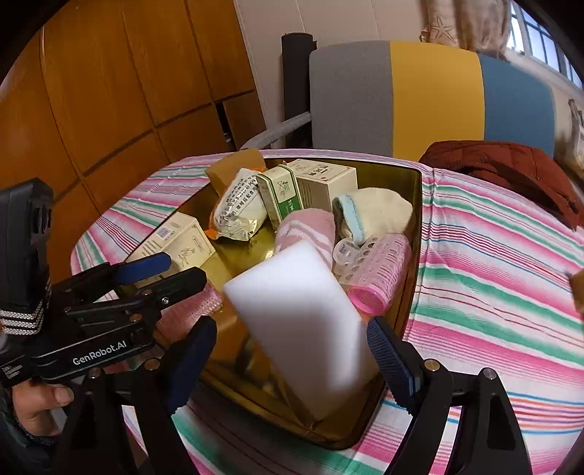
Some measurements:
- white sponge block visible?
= Yep.
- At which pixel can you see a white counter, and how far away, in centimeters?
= Not visible.
